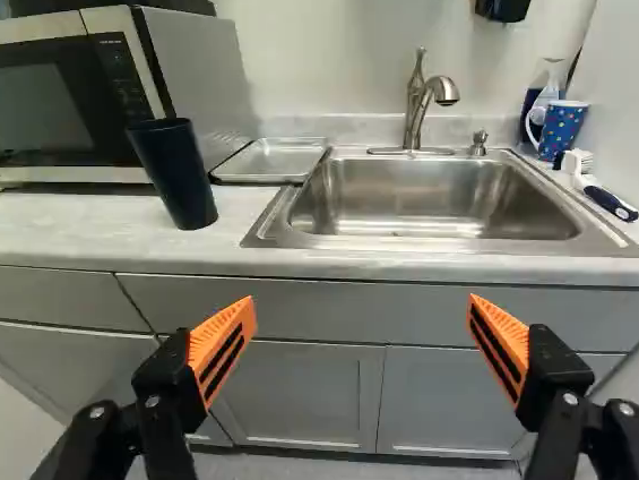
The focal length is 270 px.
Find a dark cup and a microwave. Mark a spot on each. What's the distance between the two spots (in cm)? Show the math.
Dark cup: pixel (165, 146), depth ≈ 39.1 cm
Microwave: pixel (75, 75), depth ≈ 45.7 cm
Difference across the image ≈ 26.8 cm
Depth difference = 45.7 − 39.1 = 6.6 cm
Distance = √(difference across the image² + depth difference²) = √(26.8² + 6.6²) = 27.6 cm
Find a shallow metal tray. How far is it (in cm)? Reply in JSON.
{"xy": [269, 160], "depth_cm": 76.8}
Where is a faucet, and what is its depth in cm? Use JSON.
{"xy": [440, 88], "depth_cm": 56.2}
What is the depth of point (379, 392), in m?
0.612
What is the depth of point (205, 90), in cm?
58.9
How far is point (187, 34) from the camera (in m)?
0.523
